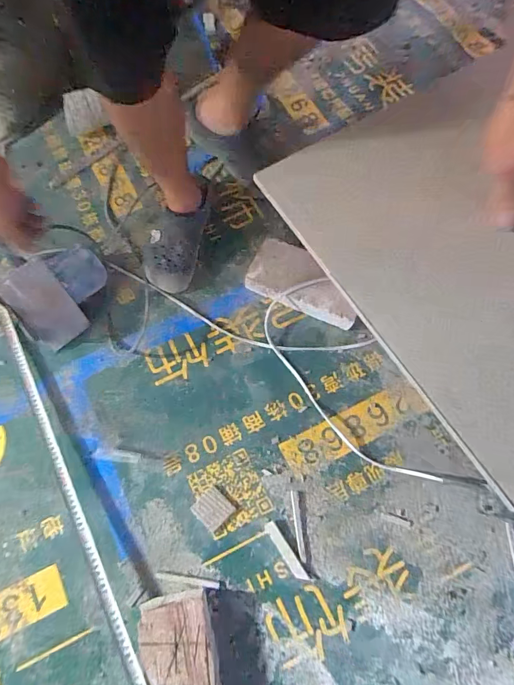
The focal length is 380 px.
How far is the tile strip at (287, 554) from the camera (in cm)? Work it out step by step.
Endpoints: (266, 522), (304, 580)
True span ≈ 11.4 cm
Apparent span = sqrt((304 - 266)^2 + (580 - 522)^2) = 69 px
Distance from the camera = focal length * true span / apparent span = 380 * 11.4 / 69 = 62.8 cm
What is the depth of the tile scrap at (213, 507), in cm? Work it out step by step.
Endpoints: (199, 495), (226, 522)
True span ≈ 6.7 cm
Apparent span = sqrt((226 - 199)^2 + (522 - 495)^2) = 38 px
Distance from the camera = focal length * true span / apparent span = 380 * 6.7 / 38 = 67.0 cm
